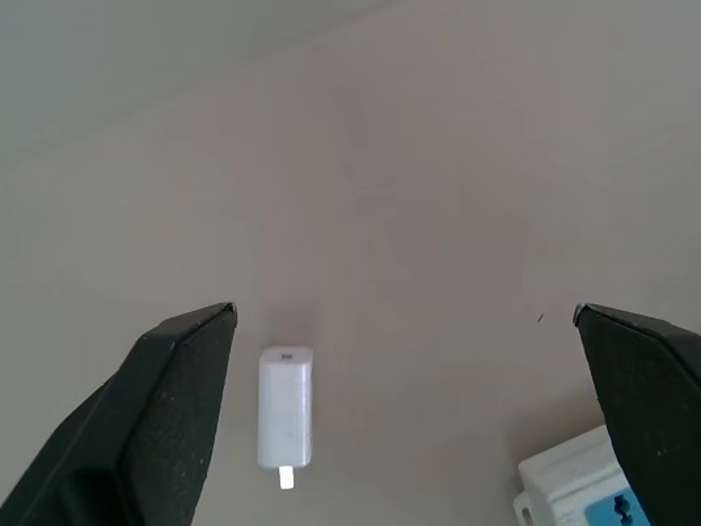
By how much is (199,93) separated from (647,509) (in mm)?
244

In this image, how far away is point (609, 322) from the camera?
0.090m

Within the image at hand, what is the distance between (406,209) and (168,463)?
203mm

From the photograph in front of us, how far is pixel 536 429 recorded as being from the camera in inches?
10.29

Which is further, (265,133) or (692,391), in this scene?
(265,133)

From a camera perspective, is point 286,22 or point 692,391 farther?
point 286,22

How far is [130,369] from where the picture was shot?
7.1 centimetres

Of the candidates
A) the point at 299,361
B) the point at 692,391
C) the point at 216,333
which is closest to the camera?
the point at 692,391

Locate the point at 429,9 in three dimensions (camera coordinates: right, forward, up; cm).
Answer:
(3.9, 25.7, 12.4)

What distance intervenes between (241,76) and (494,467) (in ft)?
0.766

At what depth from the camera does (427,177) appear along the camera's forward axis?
0.846ft

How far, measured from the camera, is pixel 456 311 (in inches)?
10.17

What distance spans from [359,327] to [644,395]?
7.18 inches

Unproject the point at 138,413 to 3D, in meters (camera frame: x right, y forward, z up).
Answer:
(-0.026, 0.063, -0.019)

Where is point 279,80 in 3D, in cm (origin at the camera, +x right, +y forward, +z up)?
(-3.4, 25.5, 8.9)

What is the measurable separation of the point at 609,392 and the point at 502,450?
0.188 m

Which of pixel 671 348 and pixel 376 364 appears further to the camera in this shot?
pixel 376 364

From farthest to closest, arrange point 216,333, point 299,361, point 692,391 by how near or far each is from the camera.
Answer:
point 299,361, point 216,333, point 692,391

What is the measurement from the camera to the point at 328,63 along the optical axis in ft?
0.839

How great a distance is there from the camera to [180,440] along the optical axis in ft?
0.240

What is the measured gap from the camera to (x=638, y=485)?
8.1 cm

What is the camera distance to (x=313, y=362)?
10.03 inches

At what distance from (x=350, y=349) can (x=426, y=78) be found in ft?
0.457
